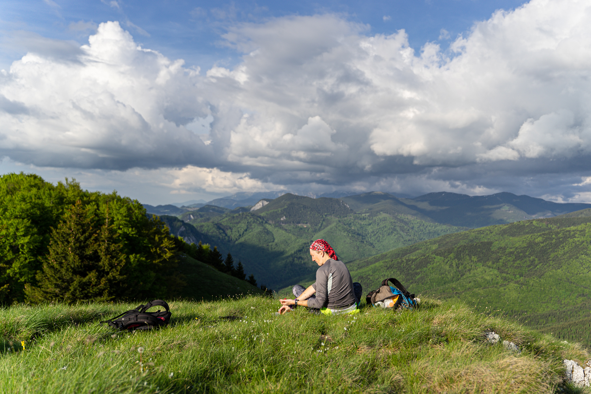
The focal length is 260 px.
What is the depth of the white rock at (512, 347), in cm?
566.8
